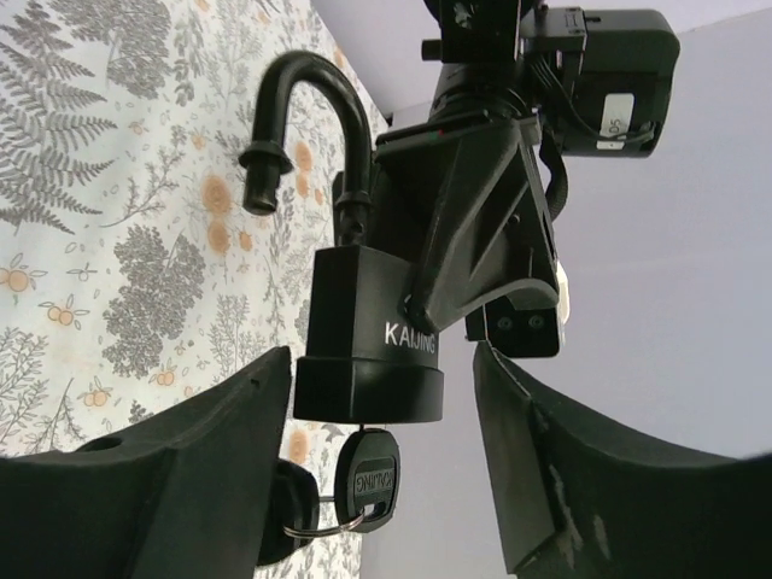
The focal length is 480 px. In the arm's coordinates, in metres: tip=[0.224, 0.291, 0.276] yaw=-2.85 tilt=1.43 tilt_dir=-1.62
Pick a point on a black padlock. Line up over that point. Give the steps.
Black padlock: at (368, 370)
Spot straight below the gripper: (382, 355)
Gap right in the picture: about -0.021 m
Gap up in the picture: about -0.008 m
Picture right, in the arm's axes = (cos(yaw), sin(yaw)) = (cos(-2.85), sin(-2.85)) = (-0.958, -0.287)
Picture up, in the arm's axes = (-sin(yaw), cos(yaw)) = (0.287, -0.958)
Move = gap right * picture right + gap up * picture up = -0.021 * (-0.958, -0.287) + (-0.008) * (0.287, -0.958) = (0.018, 0.014) m
New position = tip + move = (0.224, 0.291) + (0.018, 0.014) = (0.242, 0.305) m
Distance to move = sqrt(0.018^2 + 0.014^2) = 0.023 m
Lined up to begin with (within 0.02 m)? 0.023 >= 0.02, so no
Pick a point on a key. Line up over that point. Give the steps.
Key: at (368, 461)
Spot straight below the gripper: (382, 355)
Gap right in the picture: about -0.005 m
Gap up in the picture: about -0.031 m
Picture right, in the arm's axes = (cos(yaw), sin(yaw)) = (cos(-2.85), sin(-2.85)) = (-0.958, -0.287)
Picture up, in the arm's axes = (-sin(yaw), cos(yaw)) = (0.287, -0.958)
Move = gap right * picture right + gap up * picture up = -0.005 * (-0.958, -0.287) + (-0.031) * (0.287, -0.958) = (-0.004, 0.031) m
New position = tip + move = (0.224, 0.291) + (-0.004, 0.031) = (0.220, 0.322) m
Distance to move = sqrt((-0.004)^2 + 0.031^2) = 0.031 m
Lined up to begin with (within 0.02 m)? 0.031 >= 0.02, so no
